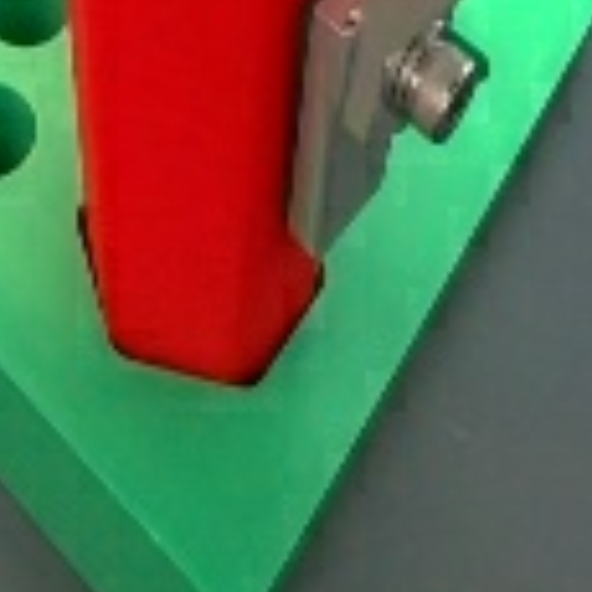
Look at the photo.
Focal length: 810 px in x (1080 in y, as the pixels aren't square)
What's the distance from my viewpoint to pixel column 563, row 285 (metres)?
That's 0.255 m.
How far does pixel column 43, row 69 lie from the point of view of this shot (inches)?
Around 7.4 in.
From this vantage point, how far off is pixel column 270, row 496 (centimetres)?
Depth: 15.6 cm.
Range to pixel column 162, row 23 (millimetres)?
I'd estimate 113 mm.
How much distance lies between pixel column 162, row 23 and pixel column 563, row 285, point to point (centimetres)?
Around 17.5 cm.
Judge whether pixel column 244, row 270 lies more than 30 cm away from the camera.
No
